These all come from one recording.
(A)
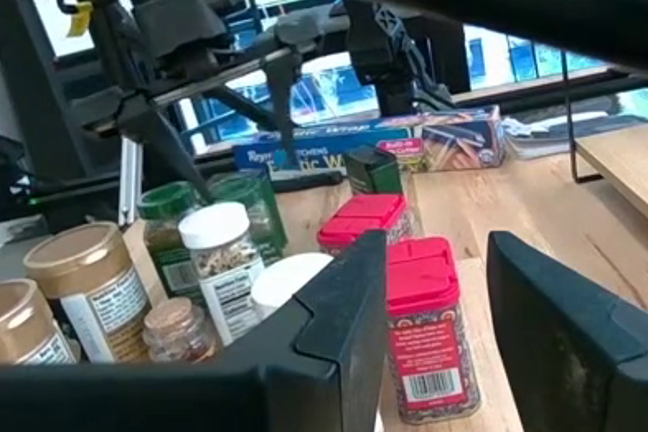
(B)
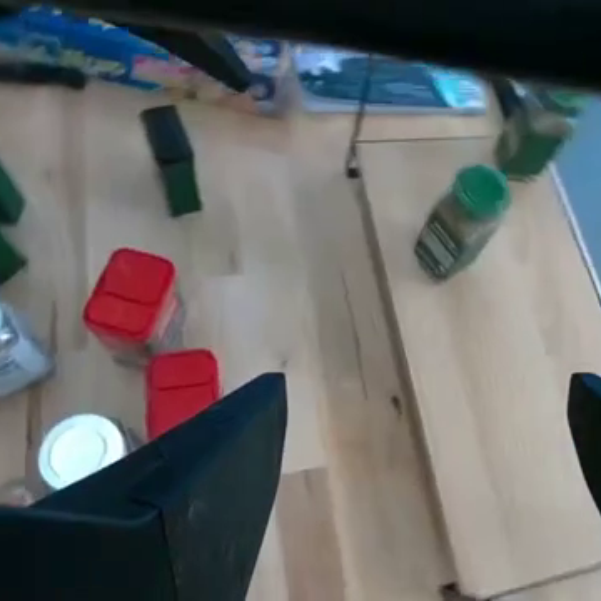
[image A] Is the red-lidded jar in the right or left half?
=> Right.
